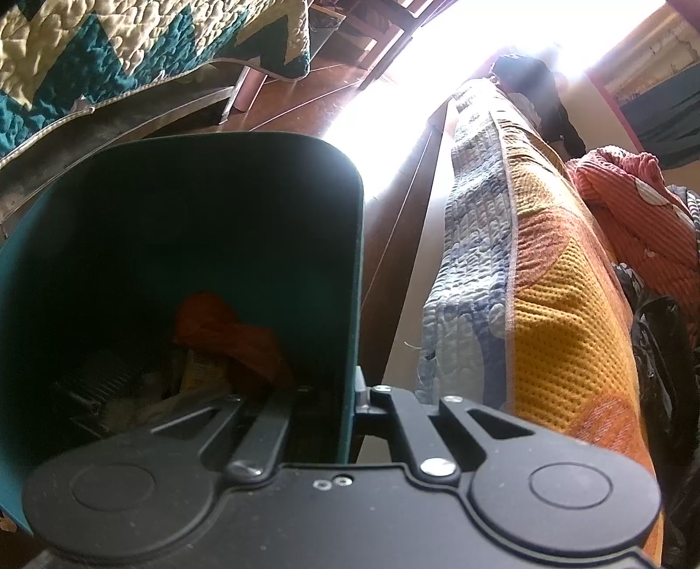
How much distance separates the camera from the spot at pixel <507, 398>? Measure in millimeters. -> 168 millimeters.
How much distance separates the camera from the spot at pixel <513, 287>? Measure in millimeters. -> 213 millimeters.
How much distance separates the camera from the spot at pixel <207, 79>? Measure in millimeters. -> 489 millimeters.
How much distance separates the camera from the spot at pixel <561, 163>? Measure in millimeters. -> 442 millimeters.
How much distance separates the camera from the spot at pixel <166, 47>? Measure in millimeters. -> 260 millimeters.
